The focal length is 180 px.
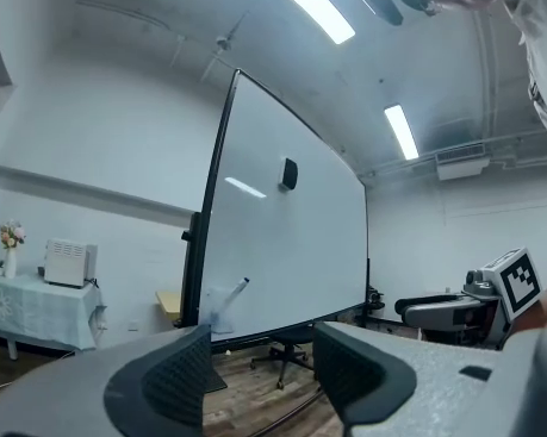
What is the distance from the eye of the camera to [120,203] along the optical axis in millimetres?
1297

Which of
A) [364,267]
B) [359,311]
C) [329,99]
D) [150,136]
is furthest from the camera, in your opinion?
[359,311]

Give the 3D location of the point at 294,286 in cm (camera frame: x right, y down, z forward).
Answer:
(7.9, 24.4, 61.7)

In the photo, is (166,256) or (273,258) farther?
(166,256)

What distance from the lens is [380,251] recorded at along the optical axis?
11.962 ft

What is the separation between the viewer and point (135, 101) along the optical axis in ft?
4.523

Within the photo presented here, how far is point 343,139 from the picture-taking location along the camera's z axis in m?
3.140

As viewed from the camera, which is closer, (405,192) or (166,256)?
(166,256)

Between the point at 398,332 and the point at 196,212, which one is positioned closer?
the point at 196,212

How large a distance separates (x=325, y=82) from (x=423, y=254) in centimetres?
351.5

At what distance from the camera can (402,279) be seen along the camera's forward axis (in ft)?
10.359

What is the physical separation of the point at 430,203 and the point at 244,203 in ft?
14.122

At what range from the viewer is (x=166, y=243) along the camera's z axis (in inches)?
60.15

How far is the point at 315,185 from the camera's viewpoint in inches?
31.98

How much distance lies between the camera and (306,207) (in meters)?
0.734

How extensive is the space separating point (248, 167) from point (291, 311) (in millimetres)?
505

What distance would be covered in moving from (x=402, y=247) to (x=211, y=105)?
13.775 ft

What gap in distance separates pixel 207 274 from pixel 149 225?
1.436 m

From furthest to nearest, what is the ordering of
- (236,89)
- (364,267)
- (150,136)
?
(150,136) > (364,267) > (236,89)

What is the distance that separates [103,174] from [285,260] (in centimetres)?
167.3

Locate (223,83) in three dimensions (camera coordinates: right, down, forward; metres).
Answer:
(-0.614, -1.745, 2.018)

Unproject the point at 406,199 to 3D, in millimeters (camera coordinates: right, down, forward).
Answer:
(2950, -479, 3540)

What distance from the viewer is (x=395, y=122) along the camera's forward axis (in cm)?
195.0
